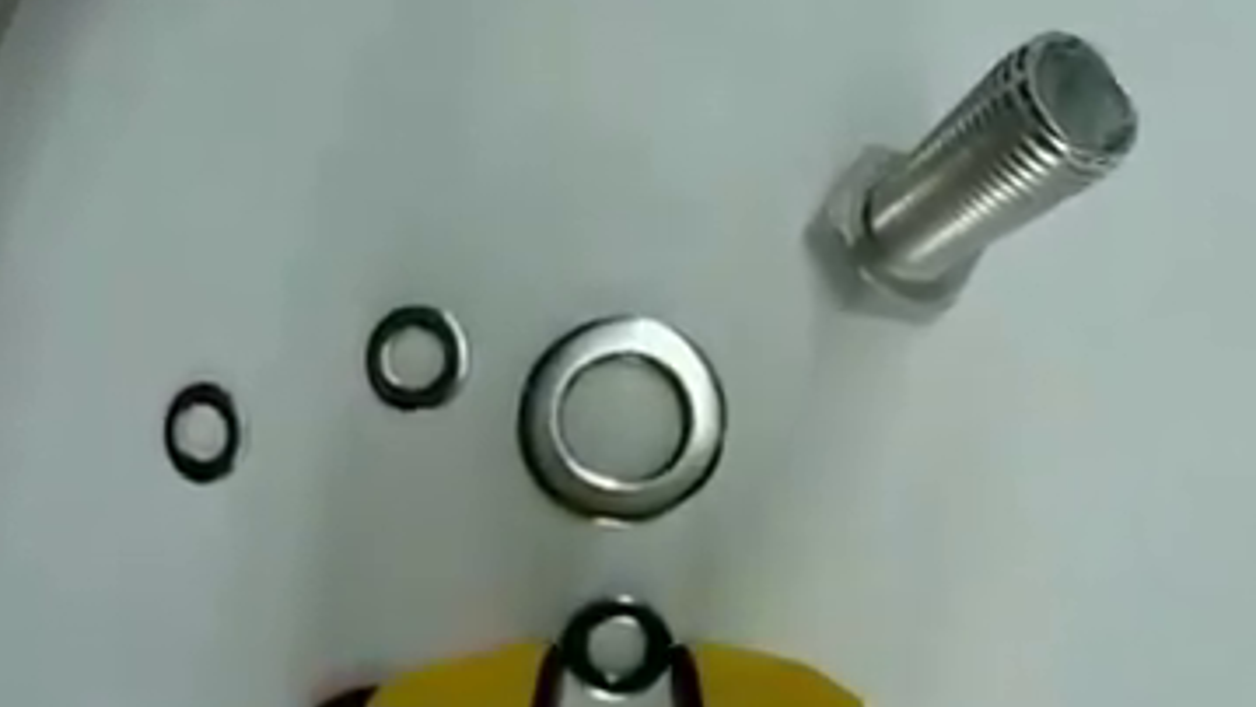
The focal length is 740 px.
- The small silver steel washer @ (638, 341) — how wide is it in reality?
- About 3.7 cm
- Tell me the distance from the viewpoint to the small silver steel washer @ (638, 341).
- About 13.2 cm
